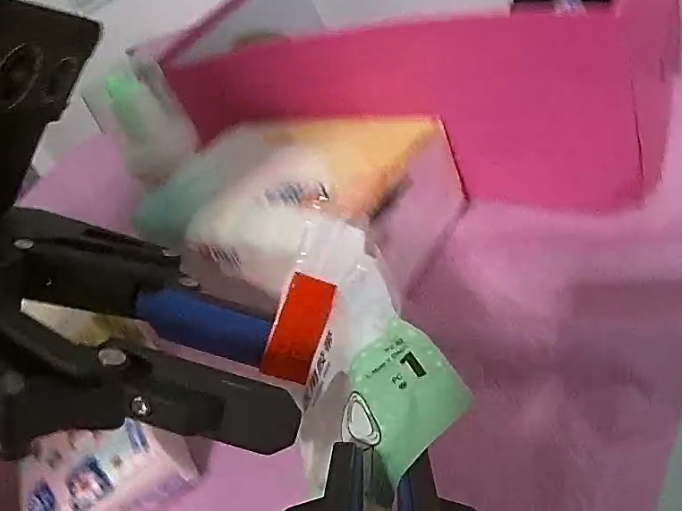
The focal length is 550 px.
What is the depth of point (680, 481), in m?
0.14
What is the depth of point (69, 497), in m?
0.17
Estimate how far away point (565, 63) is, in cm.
16.9
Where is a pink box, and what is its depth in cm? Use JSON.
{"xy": [554, 106], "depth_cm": 18.7}
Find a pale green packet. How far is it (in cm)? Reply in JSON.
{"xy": [410, 393], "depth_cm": 10.7}
